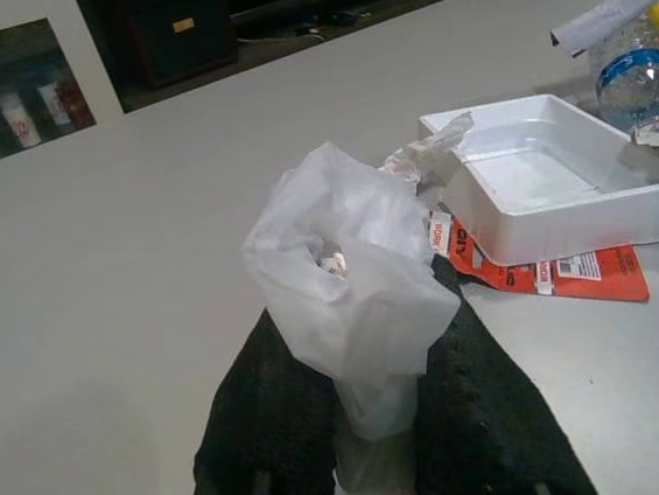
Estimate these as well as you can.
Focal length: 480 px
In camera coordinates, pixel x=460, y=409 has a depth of 0.06 m.
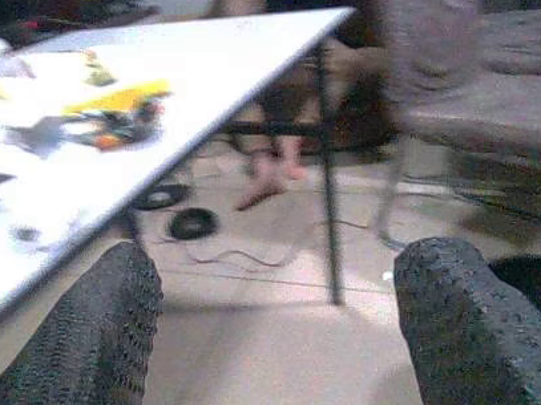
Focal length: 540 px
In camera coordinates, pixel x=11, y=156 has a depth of 0.44 m.
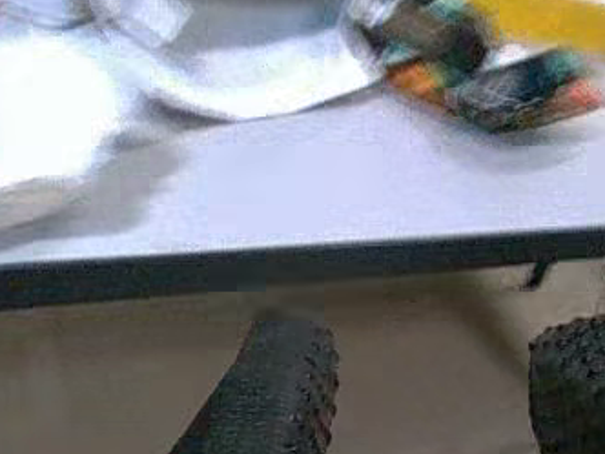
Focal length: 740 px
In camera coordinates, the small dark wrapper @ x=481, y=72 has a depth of 0.28 m.
